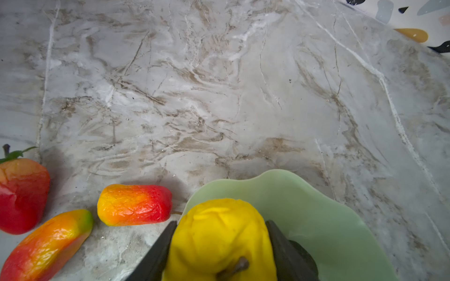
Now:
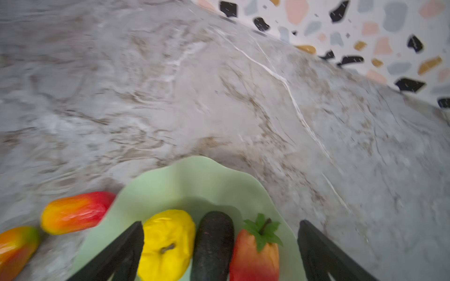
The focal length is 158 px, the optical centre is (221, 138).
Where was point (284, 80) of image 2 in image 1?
[381, 75]
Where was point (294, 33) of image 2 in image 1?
[403, 10]
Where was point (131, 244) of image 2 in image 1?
on the gripper
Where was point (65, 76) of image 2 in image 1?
[121, 42]
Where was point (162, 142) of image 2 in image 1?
[223, 135]
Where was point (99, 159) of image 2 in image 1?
[153, 144]
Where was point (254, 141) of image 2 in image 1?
[335, 152]
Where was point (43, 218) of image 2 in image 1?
[99, 206]
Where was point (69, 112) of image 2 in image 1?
[124, 84]
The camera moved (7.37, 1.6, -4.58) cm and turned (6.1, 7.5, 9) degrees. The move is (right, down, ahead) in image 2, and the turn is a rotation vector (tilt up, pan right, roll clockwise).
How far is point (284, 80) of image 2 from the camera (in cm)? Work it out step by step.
In image 1: (381, 75)
Lens distortion: small
Without the rotation = (381, 75) rotated by (-6.1, -7.5, -9) degrees = (330, 80)
Shift in x = 330 − 284 = 46 px
Pixels from centre = 330 − 221 = 109 px
Depth = (focal length × move right − pixels from centre × move ahead) / shift = (158 × 7.37 − 109 × (-4.58)) / 46 = (1164.46 − (-499.22)) / 46 = 1663.68 / 46 = 36.2 cm
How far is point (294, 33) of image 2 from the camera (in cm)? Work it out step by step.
In image 1: (403, 10)
Lens distortion: small, but non-square pixels can throw off triangulation
Depth by eye ≈ 41.6 cm
